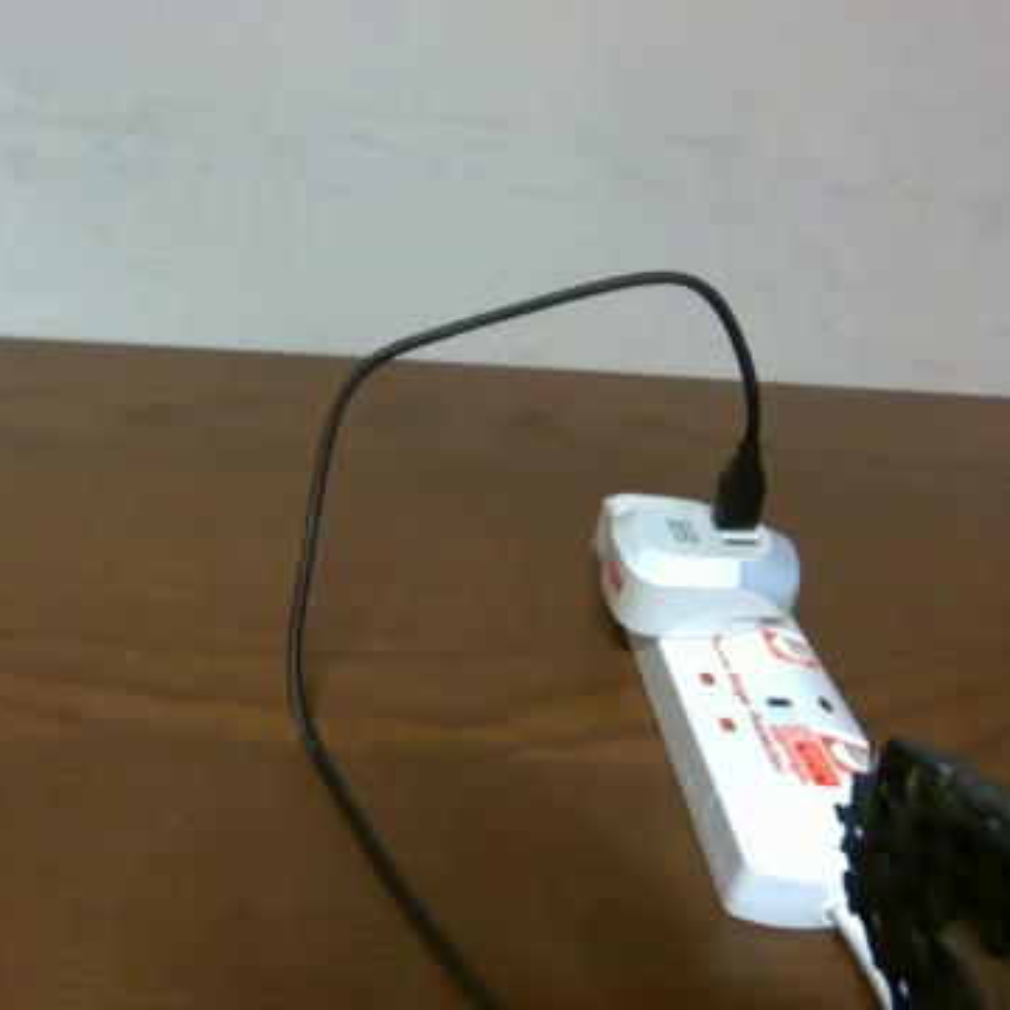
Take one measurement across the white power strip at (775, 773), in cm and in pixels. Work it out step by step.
True span ≈ 15.7 cm
Edge pixels: (671, 499), (833, 924)
Apparent span = sqrt((833 - 671)^2 + (924 - 499)^2) = 455 px
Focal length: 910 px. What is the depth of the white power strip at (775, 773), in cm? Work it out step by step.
Distance = focal length * true span / apparent span = 910 * 15.7 / 455 = 31.4 cm
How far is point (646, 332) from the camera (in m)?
0.590
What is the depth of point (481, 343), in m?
0.597
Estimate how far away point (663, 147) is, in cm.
53.2
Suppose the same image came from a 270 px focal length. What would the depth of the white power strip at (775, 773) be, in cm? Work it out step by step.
Distance = focal length * true span / apparent span = 270 * 15.7 / 455 = 9.3 cm
